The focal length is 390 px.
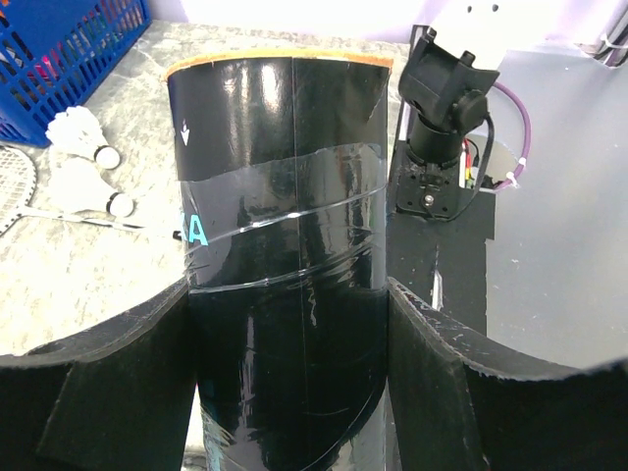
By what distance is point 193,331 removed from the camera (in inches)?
3.52

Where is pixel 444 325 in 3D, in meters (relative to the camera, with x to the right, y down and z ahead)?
(0.033, 0.022, 0.096)

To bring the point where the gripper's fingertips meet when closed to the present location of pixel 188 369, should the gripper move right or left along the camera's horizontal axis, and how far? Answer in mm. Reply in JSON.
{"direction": "left", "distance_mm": 17}

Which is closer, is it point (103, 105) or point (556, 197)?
point (556, 197)

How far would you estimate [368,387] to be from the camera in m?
0.078

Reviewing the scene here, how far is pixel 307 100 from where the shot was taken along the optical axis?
89 mm

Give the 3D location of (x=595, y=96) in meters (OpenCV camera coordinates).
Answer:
(0.404, -0.202, 0.544)

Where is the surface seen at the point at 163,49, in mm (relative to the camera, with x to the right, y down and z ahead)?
(-254, -320, 647)

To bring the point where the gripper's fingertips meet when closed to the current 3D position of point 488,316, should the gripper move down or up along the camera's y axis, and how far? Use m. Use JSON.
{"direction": "down", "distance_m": 0.061}

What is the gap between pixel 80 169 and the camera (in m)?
0.442

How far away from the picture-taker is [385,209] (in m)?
0.114

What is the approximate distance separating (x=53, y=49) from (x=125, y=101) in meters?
0.105

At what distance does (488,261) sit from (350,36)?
0.483 metres

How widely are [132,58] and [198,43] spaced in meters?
0.112

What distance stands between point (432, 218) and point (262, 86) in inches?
15.18

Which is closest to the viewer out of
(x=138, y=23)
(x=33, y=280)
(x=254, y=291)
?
(x=254, y=291)

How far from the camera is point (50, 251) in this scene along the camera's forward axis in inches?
17.50

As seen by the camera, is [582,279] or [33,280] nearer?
[582,279]

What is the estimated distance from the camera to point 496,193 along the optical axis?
460mm

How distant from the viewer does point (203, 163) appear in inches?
3.72

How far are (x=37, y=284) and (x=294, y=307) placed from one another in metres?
0.446

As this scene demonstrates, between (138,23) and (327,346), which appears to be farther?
(138,23)

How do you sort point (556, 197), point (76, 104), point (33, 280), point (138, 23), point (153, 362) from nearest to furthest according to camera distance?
point (153, 362) < point (33, 280) < point (556, 197) < point (76, 104) < point (138, 23)

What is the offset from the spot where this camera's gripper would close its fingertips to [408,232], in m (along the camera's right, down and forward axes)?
(0.115, -0.024, 0.287)

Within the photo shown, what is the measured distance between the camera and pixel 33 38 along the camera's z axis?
46.9cm

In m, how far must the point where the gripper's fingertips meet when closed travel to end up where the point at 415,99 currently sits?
0.315

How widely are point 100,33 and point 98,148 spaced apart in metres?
0.218
